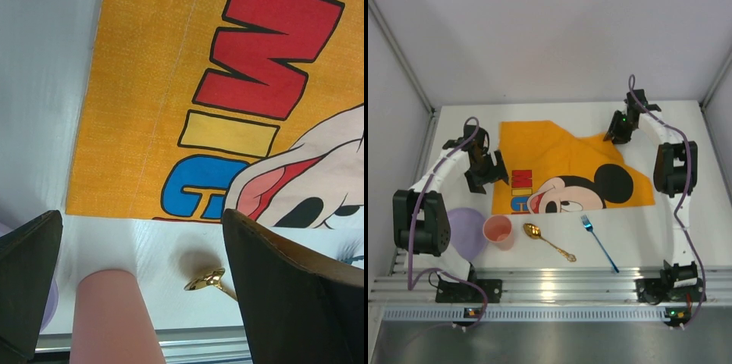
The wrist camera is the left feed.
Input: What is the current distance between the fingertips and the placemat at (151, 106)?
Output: 7.7 centimeters away.
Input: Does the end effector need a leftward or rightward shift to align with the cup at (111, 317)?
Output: Looks like left.
